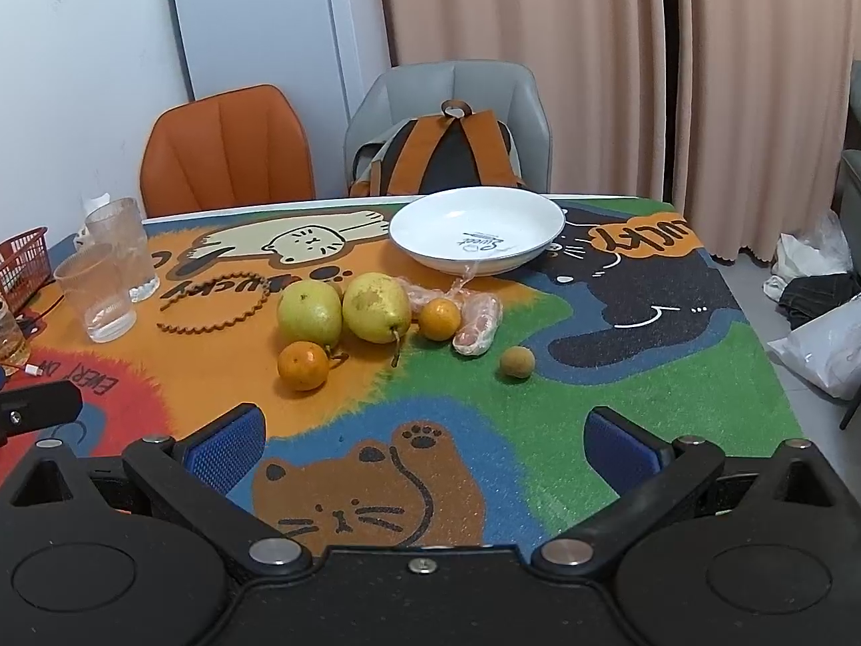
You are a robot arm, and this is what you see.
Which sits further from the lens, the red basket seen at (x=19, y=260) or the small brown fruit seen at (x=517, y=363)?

I think the red basket.

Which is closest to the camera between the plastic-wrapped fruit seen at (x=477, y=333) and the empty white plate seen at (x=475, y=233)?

The plastic-wrapped fruit is nearer.

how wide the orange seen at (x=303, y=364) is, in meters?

About 0.05 m, judging by the image.

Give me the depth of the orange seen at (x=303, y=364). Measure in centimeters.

Maybe 40 cm.

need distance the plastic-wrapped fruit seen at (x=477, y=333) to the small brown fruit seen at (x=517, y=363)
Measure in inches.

They're about 2 in apart.

